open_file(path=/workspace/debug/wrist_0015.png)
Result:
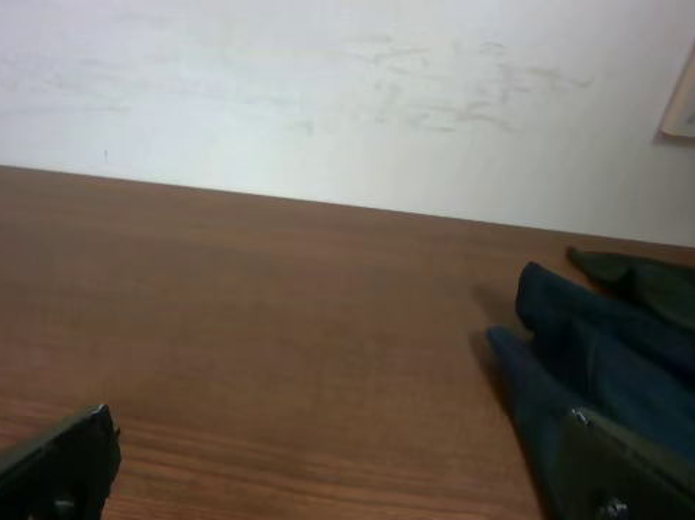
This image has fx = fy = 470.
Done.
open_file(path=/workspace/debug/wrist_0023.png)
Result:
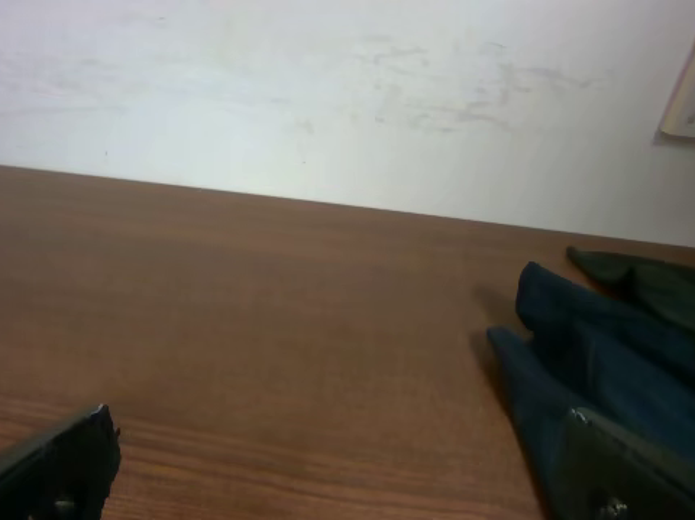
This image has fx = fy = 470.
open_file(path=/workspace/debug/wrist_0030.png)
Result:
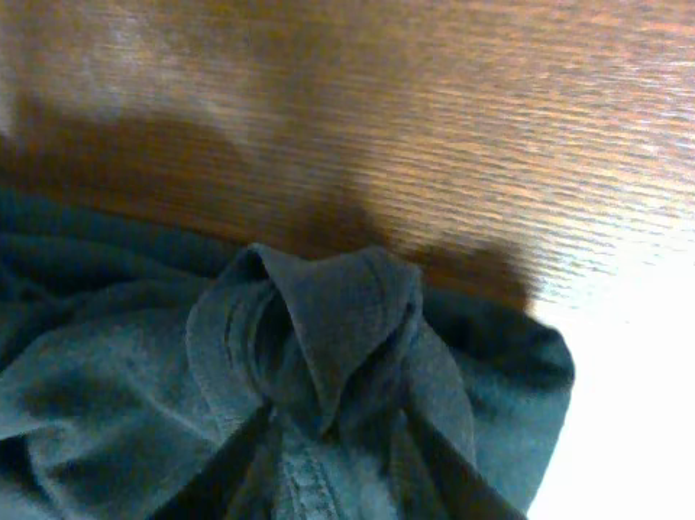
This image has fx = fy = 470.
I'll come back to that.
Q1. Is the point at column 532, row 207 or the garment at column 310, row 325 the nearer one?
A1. The garment at column 310, row 325

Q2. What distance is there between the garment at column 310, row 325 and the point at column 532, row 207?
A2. 7.0 centimeters

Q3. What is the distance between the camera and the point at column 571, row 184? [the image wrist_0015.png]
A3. 60.5 centimeters

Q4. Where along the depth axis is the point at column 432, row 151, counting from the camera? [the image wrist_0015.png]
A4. 59.6 centimeters

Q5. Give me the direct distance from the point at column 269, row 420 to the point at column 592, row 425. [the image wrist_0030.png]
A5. 10.2 centimeters

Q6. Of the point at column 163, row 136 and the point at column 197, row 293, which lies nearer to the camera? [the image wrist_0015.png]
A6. The point at column 197, row 293

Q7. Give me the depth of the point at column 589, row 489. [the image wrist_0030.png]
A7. 14.4 centimeters

